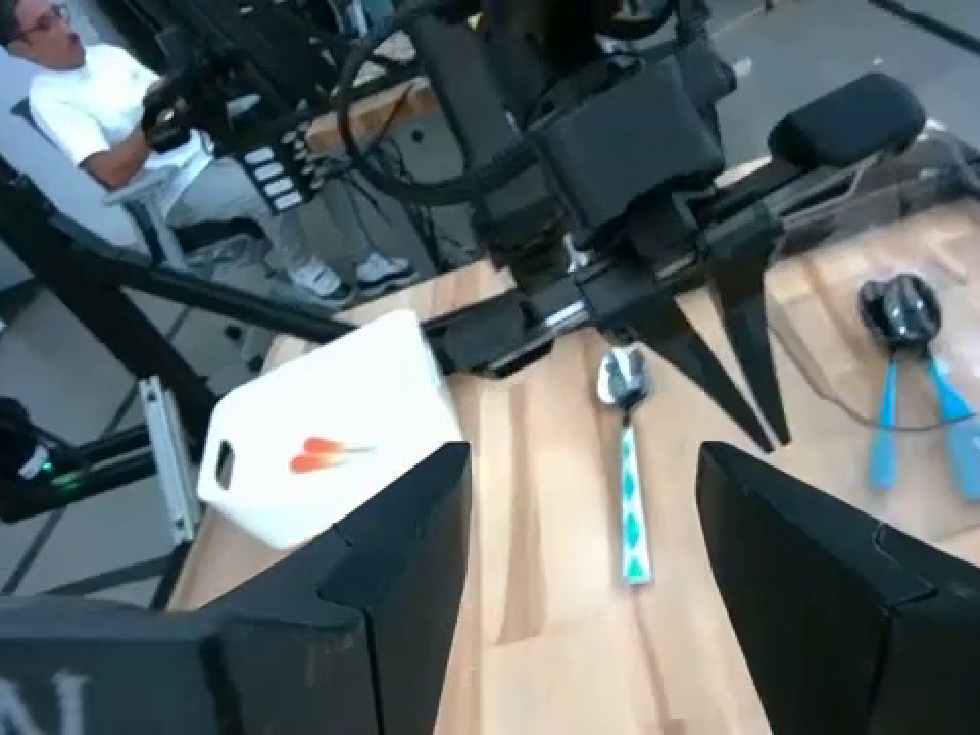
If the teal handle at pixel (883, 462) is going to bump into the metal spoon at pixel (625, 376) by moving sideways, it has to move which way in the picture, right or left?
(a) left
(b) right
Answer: a
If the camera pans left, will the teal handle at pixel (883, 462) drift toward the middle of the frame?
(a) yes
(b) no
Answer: b
